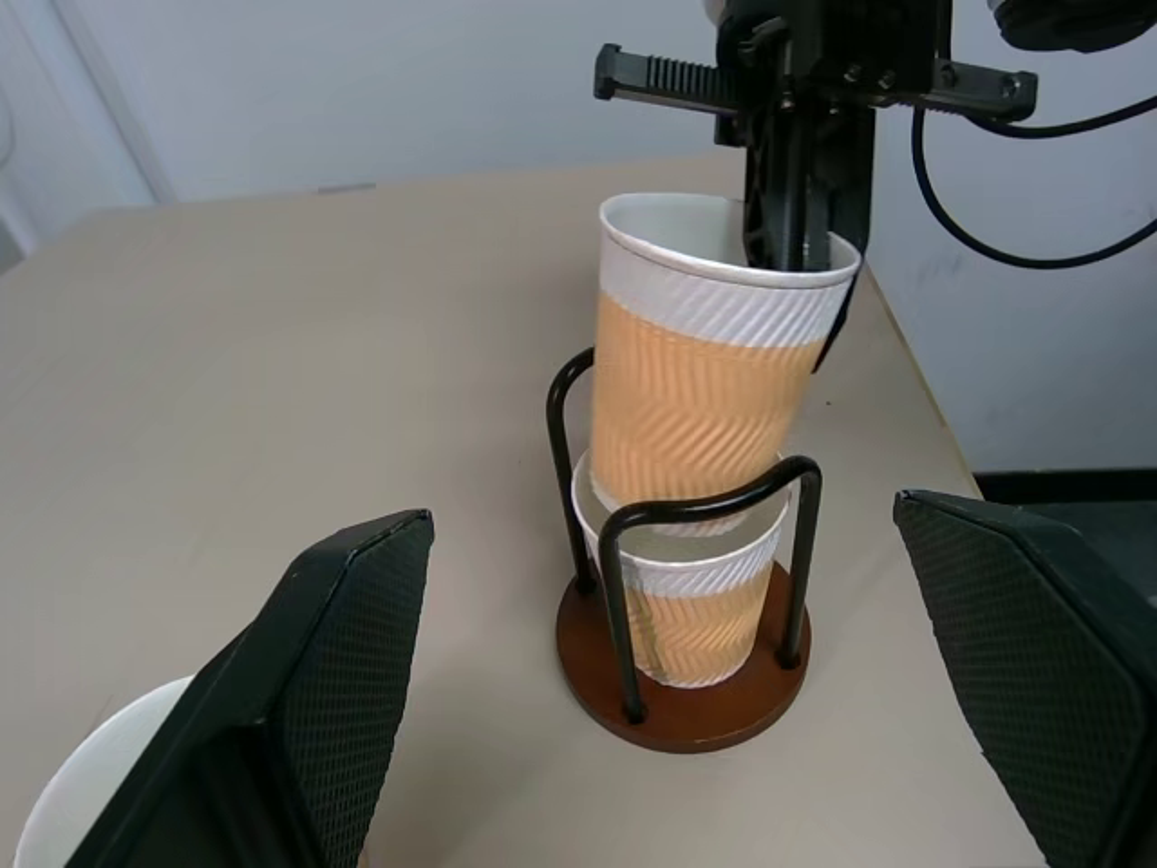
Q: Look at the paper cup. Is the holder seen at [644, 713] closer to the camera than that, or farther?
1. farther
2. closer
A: 1. farther
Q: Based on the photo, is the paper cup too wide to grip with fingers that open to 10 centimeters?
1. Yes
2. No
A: 2. No
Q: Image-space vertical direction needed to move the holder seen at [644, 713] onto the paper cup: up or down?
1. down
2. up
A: 2. up
